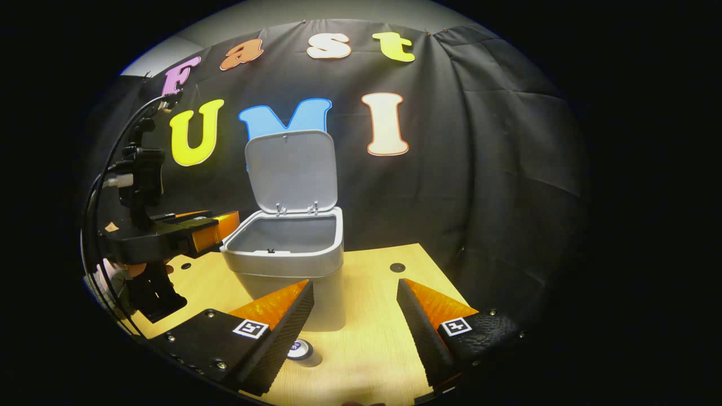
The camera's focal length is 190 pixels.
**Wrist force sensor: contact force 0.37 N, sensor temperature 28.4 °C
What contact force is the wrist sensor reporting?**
The wrist sensor is reporting a contact force of 0.37 N.

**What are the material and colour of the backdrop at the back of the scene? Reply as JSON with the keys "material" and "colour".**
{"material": "fabric", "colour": "black"}

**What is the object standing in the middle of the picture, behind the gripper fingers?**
A bin with a lid

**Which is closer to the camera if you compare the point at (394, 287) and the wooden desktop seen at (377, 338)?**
That's the wooden desktop seen at (377, 338).

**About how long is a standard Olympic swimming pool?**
50 metres

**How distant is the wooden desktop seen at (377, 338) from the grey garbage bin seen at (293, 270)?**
Approximately 28.5 cm.

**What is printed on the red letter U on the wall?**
The letter U is yellow, with nothing visibly printed on it.

